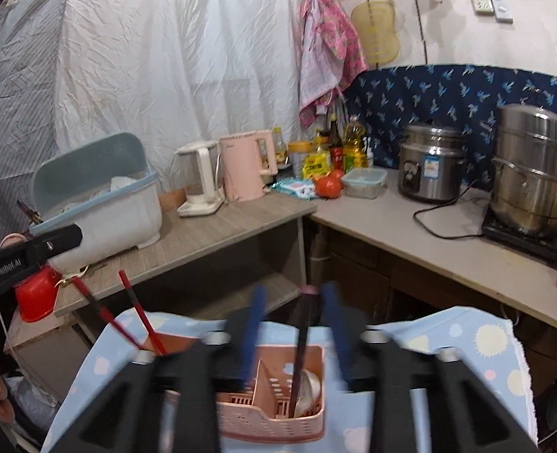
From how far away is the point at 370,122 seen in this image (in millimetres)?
1138

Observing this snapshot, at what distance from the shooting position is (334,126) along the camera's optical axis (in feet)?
3.36

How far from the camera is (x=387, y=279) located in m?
0.74

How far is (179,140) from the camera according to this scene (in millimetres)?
819

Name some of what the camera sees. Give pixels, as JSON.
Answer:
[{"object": "dark chopstick", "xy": [301, 345]}]

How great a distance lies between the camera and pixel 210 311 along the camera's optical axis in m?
0.85

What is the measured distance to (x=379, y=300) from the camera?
802mm

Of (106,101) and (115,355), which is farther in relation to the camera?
(106,101)

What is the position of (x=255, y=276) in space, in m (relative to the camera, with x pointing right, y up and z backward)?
(-0.099, -0.207, -1.029)

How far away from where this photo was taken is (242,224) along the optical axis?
0.69m

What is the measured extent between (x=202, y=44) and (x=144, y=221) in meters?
0.71

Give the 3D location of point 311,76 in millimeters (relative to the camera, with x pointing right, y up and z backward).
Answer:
(147, 713, -1024)

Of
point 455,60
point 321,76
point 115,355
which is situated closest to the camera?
point 115,355

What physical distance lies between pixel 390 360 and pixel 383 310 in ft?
2.81

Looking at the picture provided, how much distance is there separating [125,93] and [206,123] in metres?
0.35

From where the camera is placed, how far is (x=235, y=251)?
1.09 m

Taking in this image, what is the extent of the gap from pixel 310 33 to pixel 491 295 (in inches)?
49.59

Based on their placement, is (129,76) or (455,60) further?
(455,60)
